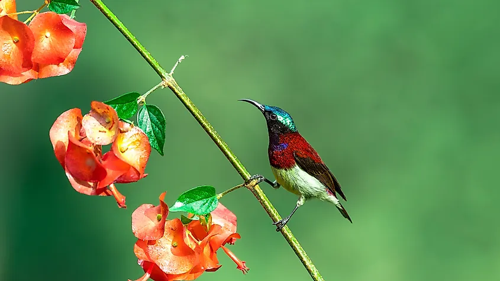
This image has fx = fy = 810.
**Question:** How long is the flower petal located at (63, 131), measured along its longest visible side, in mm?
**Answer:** 26 millimeters

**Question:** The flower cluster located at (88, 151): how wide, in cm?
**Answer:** 5.1 centimeters

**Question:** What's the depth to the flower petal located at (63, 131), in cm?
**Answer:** 40.9 centimeters

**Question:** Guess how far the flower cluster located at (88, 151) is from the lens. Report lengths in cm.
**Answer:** 40.0 centimeters

